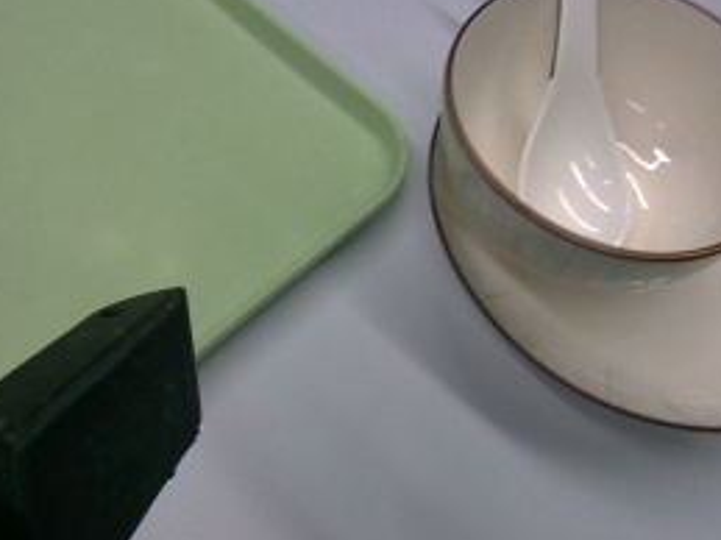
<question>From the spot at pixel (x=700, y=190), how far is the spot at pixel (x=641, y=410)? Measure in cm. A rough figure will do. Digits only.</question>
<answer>9</answer>
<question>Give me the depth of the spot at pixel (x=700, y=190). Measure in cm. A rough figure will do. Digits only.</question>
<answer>21</answer>
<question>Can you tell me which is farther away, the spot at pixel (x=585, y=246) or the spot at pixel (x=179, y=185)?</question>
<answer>spot at pixel (x=179, y=185)</answer>
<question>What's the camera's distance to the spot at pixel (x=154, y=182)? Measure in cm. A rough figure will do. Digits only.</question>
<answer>24</answer>
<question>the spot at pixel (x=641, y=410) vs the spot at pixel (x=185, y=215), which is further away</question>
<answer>spot at pixel (x=185, y=215)</answer>
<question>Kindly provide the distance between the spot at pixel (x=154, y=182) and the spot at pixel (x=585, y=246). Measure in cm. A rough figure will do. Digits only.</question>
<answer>17</answer>
